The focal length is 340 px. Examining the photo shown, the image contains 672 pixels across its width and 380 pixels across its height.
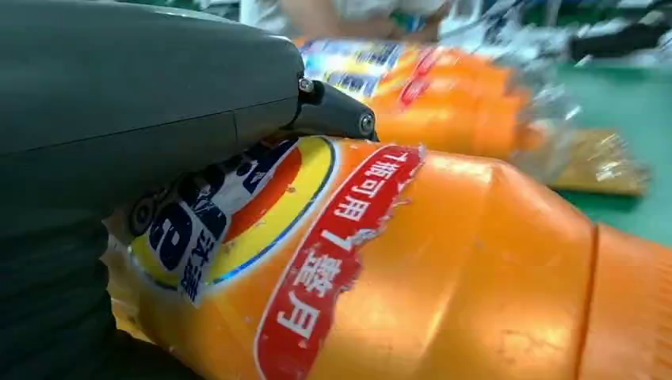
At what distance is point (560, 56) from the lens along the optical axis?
0.599 meters

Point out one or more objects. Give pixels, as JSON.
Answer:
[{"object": "bottle", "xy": [444, 268]}]
